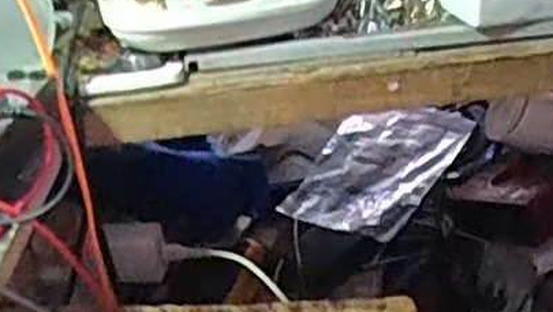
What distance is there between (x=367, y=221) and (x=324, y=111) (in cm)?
32.0

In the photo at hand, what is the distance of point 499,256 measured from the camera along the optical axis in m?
0.80

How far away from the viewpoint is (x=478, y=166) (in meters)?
0.90

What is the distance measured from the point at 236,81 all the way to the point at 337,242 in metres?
0.35

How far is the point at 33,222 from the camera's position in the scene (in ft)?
1.36

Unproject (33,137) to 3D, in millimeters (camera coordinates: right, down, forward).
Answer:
(-135, -10, 446)

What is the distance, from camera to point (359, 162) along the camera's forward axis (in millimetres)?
894

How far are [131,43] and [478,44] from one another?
22.7cm

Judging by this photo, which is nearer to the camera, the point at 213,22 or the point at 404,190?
the point at 213,22

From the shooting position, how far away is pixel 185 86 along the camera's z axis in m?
0.52

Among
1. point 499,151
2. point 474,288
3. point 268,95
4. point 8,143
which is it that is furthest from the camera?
point 499,151

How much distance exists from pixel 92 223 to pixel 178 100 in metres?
0.10

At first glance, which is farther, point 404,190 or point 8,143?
point 404,190

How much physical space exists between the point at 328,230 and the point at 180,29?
0.37 m

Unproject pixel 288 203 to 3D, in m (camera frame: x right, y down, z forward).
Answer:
(0.013, 0.051, 0.867)

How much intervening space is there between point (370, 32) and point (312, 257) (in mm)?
371

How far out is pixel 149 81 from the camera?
20.64 inches

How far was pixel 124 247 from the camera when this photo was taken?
582 millimetres

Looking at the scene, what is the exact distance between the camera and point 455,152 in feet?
2.87

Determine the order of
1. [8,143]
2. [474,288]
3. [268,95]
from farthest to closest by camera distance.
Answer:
1. [474,288]
2. [268,95]
3. [8,143]

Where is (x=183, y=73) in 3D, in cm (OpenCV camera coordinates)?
(-6.1, -5.4, 52.6)

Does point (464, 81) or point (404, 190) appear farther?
point (404, 190)

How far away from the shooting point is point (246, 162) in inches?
32.11
